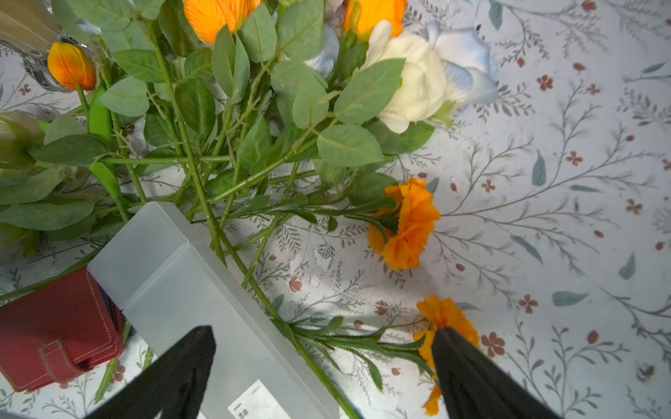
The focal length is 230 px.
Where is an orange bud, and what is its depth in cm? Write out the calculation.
Location: (71, 68)
Edges: (71, 44), (71, 89)
Apparent span = 89 − 44 = 45 px
True span ≈ 4.3 cm
Distance = focal length × true span / apparent span = 230 × 4.3 / 45 = 22.0 cm
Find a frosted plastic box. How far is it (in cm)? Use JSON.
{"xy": [173, 288], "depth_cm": 16.9}
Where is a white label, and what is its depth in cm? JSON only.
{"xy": [255, 405], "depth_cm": 16.5}
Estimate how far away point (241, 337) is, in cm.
16.8
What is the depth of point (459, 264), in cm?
21.7
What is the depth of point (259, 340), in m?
0.169
